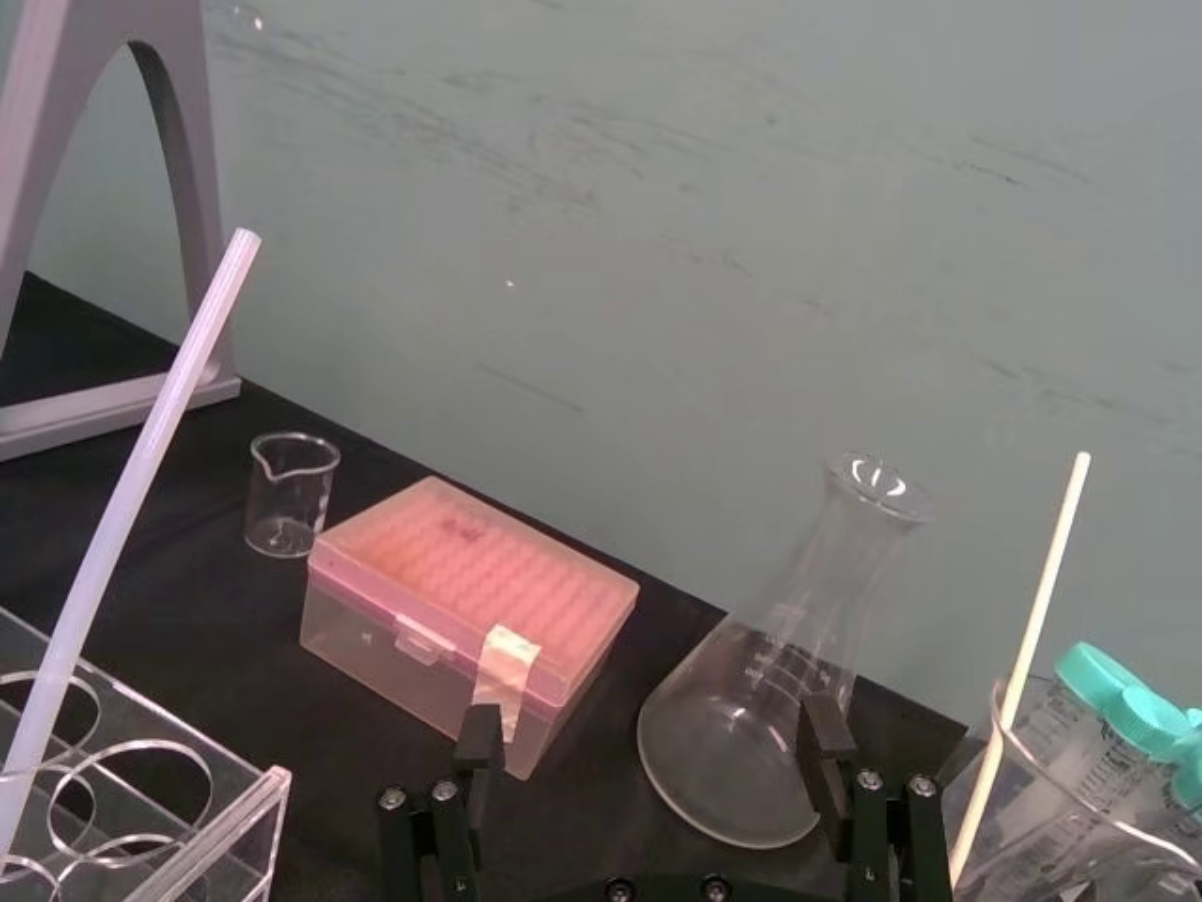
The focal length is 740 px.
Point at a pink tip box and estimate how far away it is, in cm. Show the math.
Pixel: (419, 577)
Endpoints: (329, 531), (586, 686)
Size in pixels = √((586 - 329)² + (686 - 531)²) = 300 px
True size ≈ 11.7 cm
Depth = focal length × true size / size in pixels = 740 × 11.7 / 300 = 28.9 cm
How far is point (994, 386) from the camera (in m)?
0.588
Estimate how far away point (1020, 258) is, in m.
0.555
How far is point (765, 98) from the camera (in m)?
0.578
